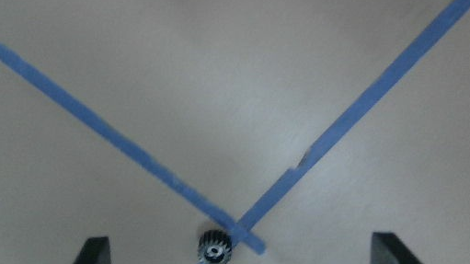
Looking through the wrist camera, the vertical separation between the gripper's forward line and the small black bearing gear is 5.7 centimeters down.
The estimated depth of the small black bearing gear from the camera is 28.0 centimeters.
The left/right gap between the gripper fingers and the small black bearing gear measures 0.6 centimeters left.
